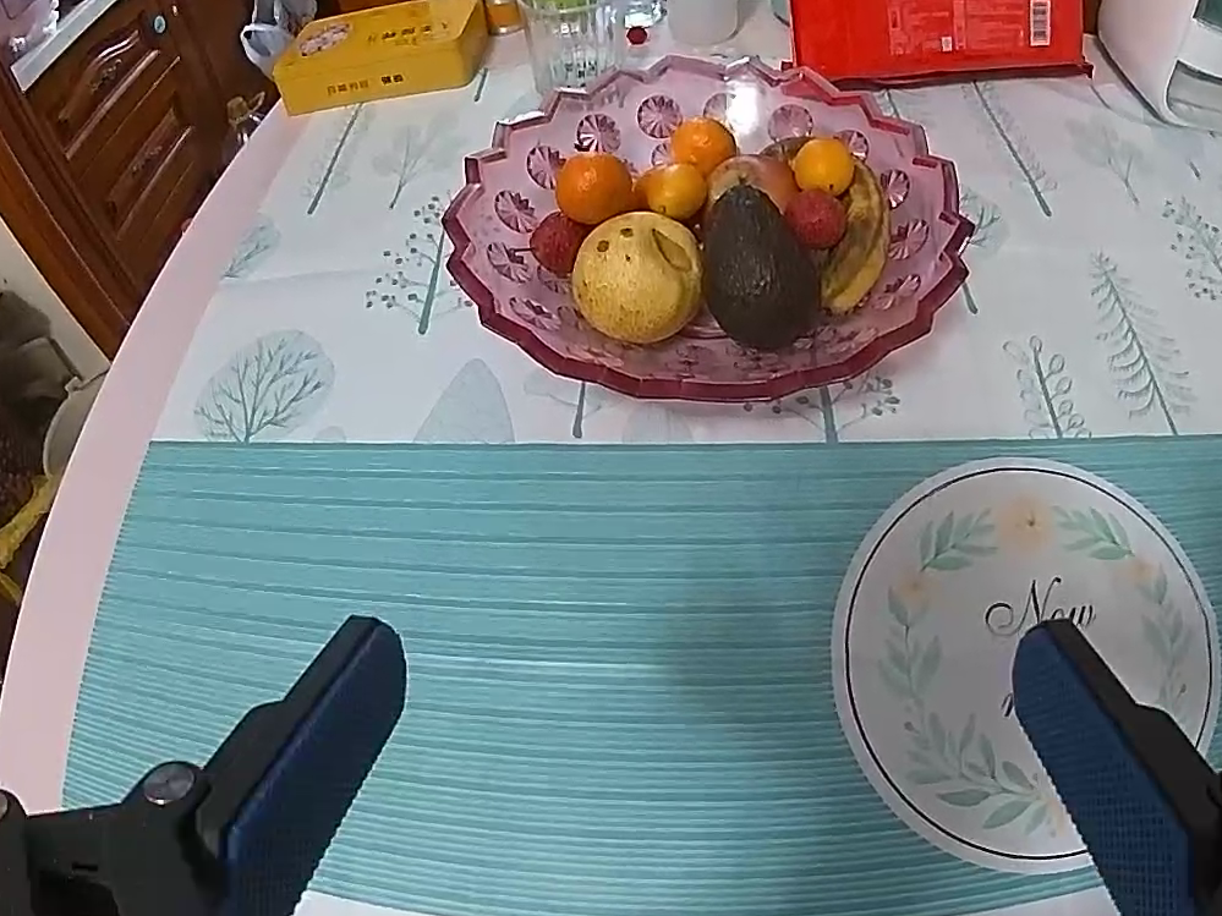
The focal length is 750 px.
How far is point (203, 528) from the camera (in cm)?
34.5
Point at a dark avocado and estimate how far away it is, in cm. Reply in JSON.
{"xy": [762, 285], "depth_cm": 35.3}
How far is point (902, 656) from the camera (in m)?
0.312
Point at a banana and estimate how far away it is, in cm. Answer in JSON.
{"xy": [858, 262], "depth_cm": 37.5}
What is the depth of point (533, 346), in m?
0.323
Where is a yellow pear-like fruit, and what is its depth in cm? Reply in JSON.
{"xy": [640, 268], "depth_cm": 35.1}
